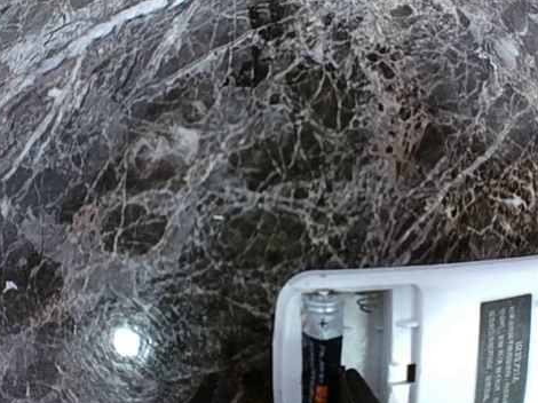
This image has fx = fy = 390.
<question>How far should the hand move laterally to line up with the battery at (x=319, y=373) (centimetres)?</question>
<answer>right 0.8</answer>
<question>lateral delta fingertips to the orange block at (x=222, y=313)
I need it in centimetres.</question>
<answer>can't see any orange block</answer>
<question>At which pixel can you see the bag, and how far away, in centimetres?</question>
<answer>bag not found</answer>
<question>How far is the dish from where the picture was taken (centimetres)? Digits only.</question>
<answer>no dish in this image</answer>
